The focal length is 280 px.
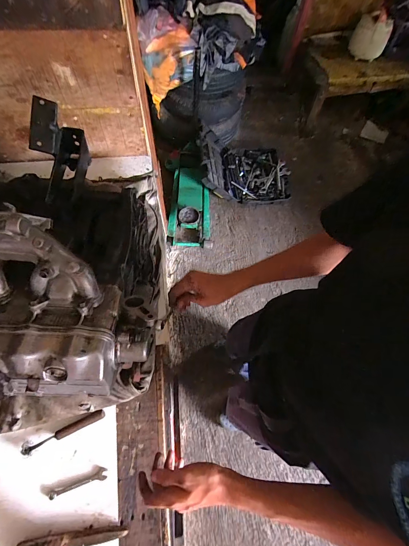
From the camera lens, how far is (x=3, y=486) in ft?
1.857

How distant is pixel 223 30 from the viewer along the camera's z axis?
1264mm

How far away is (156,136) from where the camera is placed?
5.741ft

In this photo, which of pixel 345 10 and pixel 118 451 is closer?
pixel 118 451

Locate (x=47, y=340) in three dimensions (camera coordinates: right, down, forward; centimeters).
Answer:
(-23.1, 9.9, 40.8)

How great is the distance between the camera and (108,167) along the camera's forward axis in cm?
88.0

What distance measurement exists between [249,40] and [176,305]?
4.883 feet

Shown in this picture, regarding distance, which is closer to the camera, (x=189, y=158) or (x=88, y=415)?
(x=88, y=415)

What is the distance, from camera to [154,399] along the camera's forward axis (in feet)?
2.182

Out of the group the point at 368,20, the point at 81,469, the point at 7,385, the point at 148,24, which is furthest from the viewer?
the point at 368,20

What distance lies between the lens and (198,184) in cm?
156.0

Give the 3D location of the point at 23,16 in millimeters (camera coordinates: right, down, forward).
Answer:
(-370, -525, 568)

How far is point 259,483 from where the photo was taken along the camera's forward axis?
0.391 m

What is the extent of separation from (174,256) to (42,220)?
1.085 meters

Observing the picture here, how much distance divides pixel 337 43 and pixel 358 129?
0.528 metres

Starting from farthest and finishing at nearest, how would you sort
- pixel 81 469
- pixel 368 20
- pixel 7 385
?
pixel 368 20, pixel 81 469, pixel 7 385

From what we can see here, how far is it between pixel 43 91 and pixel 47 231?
50.3 cm

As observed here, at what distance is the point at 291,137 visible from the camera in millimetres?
1854

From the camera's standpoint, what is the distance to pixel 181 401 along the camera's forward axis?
127.7 cm

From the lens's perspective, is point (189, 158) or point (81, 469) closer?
point (81, 469)

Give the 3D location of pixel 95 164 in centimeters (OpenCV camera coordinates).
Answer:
(-34.5, -34.4, 88.0)

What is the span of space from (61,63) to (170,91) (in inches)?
36.55

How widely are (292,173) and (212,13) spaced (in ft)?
2.914
